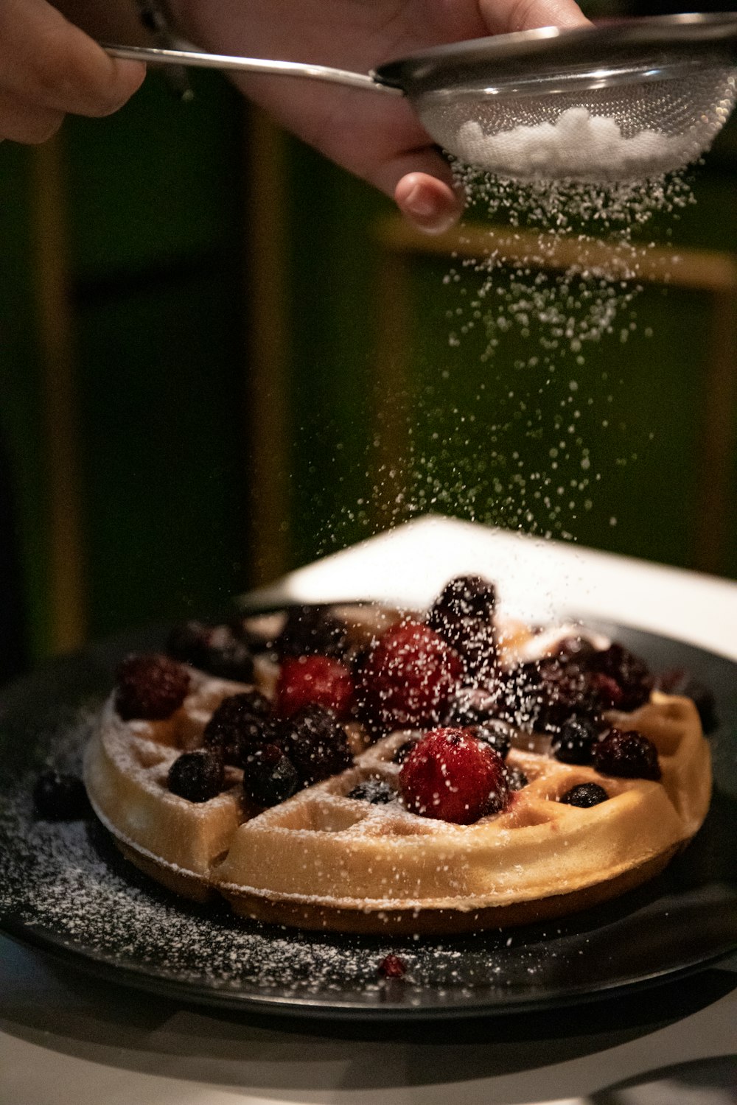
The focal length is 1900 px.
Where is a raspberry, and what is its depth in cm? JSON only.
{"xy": [453, 777], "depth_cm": 51.2}
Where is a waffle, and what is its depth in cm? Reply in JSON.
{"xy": [390, 839], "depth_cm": 49.7}
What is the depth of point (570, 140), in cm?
52.9
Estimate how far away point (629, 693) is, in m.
0.593
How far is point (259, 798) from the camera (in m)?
0.528
